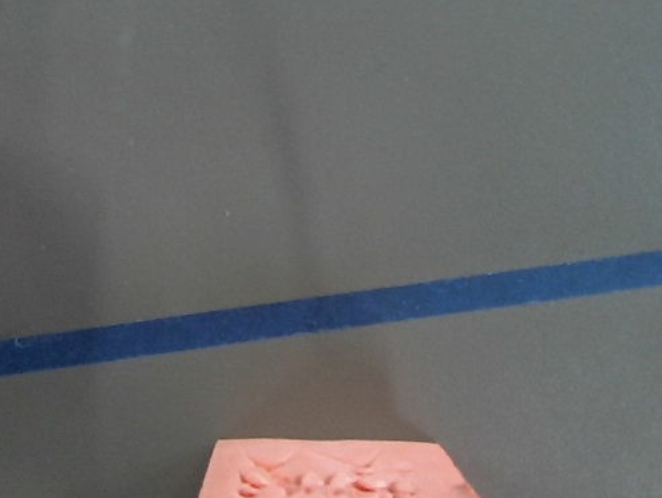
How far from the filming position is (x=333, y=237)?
0.170 metres

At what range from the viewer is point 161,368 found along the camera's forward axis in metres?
0.167

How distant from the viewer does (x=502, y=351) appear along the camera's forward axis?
0.175 m

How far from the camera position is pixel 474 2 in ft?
0.561

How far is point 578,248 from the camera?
17.6cm

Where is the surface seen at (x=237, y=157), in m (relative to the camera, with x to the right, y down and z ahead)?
(-0.025, -0.025, 0.167)

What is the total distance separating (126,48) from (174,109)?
2.0 centimetres

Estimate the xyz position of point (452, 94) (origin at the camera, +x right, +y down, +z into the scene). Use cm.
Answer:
(3.3, -4.2, 17.2)

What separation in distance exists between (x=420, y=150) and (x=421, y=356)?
57 millimetres

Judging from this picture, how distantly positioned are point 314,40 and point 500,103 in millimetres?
54

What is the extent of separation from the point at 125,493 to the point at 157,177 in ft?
0.283

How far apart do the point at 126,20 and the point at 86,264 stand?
0.216ft

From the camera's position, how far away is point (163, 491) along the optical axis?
0.551ft

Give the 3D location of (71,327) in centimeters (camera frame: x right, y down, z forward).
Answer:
(-7.0, 2.1, 16.5)

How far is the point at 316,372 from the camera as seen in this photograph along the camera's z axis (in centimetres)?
17.1

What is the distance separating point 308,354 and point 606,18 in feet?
0.405

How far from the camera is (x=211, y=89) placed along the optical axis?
16.6 centimetres

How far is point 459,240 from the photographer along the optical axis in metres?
0.173
